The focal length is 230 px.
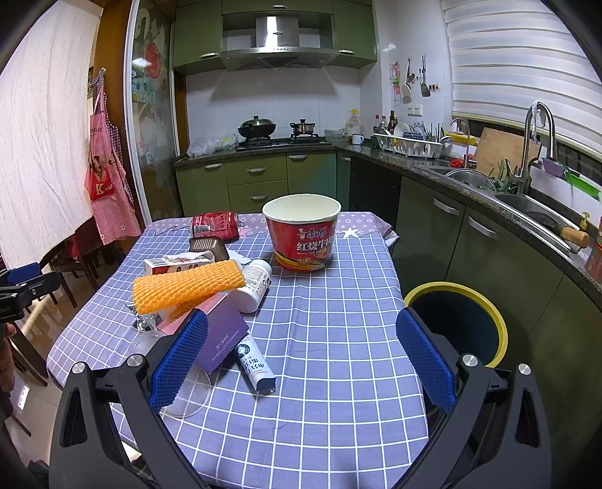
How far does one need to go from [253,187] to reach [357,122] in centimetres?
129.9

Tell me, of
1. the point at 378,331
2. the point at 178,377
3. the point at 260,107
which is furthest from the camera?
the point at 260,107

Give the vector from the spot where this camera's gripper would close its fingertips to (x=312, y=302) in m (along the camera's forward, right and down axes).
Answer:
(0.214, 0.020, 0.045)

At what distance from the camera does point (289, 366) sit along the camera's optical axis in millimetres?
248

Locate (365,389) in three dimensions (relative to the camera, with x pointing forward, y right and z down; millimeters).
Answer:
(214, 73, 156)

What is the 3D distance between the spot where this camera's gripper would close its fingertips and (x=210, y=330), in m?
0.14

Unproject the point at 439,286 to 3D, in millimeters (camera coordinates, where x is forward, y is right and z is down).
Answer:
(421, 297, 82)

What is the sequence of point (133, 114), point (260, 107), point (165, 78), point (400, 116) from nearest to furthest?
point (133, 114), point (165, 78), point (400, 116), point (260, 107)

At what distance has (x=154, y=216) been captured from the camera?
3.974 feet

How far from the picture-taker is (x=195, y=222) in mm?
487

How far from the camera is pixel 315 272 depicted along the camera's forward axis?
40.7 cm

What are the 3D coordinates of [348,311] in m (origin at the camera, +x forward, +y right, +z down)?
(0.322, 0.072, 0.092)

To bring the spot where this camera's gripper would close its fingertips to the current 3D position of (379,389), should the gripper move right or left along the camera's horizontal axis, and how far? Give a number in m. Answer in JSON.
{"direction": "right", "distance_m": 0.088}

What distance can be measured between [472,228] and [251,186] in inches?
59.59

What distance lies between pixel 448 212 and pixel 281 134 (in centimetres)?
179.8

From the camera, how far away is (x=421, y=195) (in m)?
0.82

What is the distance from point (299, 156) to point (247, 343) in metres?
1.64

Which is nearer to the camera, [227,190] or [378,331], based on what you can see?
[378,331]

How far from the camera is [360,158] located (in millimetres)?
1317

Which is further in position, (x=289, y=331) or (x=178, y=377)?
(x=289, y=331)

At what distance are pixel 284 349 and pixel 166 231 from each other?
493 mm

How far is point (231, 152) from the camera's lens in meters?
1.62

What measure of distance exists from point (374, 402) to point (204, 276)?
0.800 feet

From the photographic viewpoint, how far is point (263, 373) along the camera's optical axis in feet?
0.67

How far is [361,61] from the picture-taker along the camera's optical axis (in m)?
1.54

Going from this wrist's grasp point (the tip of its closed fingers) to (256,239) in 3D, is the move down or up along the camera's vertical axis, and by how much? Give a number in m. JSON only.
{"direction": "up", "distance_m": 0.055}
